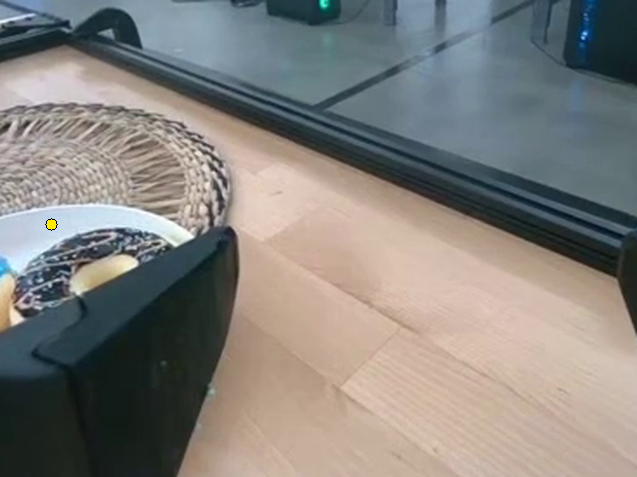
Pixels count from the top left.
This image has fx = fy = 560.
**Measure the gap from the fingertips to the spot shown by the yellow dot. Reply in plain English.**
Distance from the fingertips to the spot shown by the yellow dot: 30.7 cm.

